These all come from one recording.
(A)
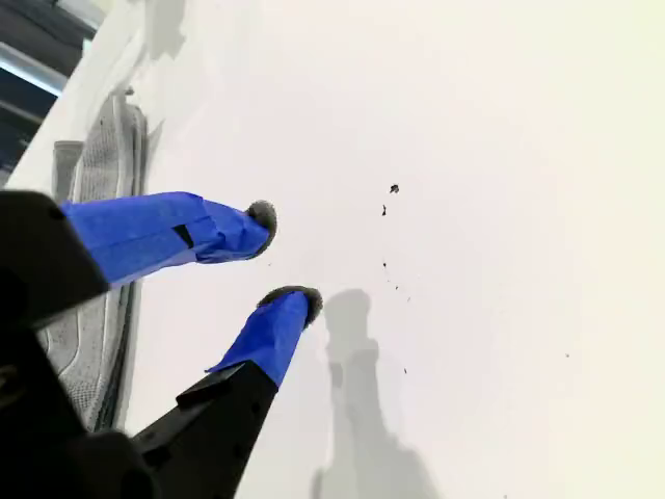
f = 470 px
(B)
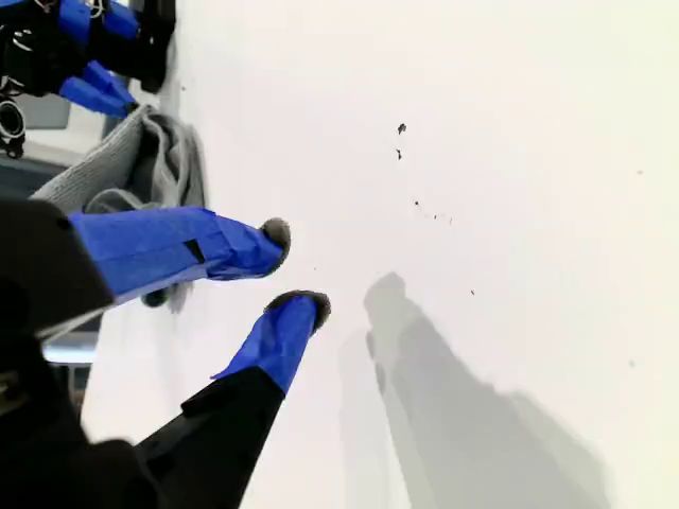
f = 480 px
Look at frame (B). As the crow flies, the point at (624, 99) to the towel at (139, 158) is 395 mm.
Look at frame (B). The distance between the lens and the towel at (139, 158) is 412 mm.
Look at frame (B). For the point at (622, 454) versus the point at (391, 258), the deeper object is the point at (391, 258).
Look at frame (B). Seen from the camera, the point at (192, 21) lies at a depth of 426 mm.
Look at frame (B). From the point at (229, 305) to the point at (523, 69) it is 191 mm.
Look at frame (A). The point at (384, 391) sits 140 mm from the camera.
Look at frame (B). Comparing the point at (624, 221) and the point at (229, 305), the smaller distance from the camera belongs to the point at (624, 221).
